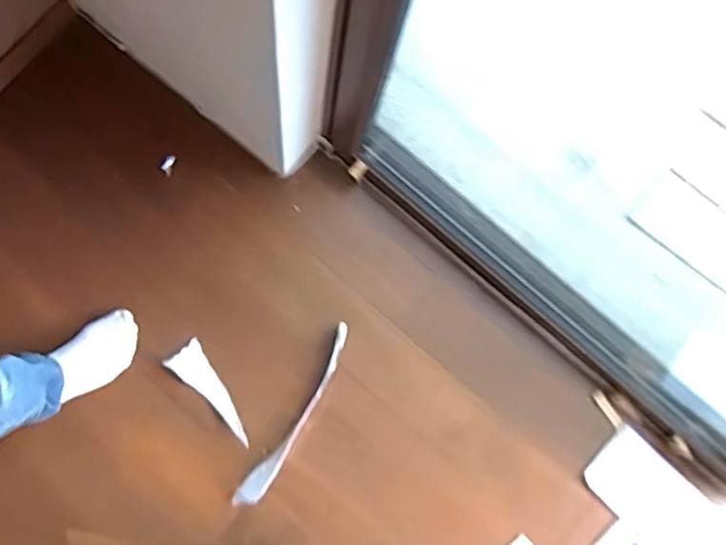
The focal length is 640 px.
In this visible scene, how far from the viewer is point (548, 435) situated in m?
1.154

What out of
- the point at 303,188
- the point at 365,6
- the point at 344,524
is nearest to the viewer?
the point at 365,6

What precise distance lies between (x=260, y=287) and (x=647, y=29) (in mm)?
1111

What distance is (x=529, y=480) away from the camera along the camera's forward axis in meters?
1.124

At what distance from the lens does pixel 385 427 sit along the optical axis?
3.700 feet

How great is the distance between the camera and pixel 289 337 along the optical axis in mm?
1158

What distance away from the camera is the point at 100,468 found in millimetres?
1098

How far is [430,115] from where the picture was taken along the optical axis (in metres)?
1.357

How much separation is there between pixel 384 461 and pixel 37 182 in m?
0.792

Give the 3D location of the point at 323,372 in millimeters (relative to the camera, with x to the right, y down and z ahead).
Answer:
(-72, 179, 1150)

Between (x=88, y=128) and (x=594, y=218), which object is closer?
(x=88, y=128)

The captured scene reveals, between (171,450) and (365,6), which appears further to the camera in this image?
(171,450)

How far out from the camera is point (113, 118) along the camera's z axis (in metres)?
1.169

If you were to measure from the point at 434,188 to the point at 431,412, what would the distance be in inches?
15.70

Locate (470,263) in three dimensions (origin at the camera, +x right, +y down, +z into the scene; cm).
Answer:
(19.4, -1.6, 119.2)

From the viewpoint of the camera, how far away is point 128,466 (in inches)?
43.38

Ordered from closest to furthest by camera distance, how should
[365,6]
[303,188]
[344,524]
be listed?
[365,6] < [344,524] < [303,188]

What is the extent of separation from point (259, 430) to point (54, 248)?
1.609 ft

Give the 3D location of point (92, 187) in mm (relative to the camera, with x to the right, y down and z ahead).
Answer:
(-493, -155, 1145)

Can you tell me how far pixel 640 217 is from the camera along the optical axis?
4.192 feet

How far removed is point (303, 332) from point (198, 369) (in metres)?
0.195

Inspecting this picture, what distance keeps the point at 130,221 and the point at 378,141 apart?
1.554ft

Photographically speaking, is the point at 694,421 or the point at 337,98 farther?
the point at 694,421
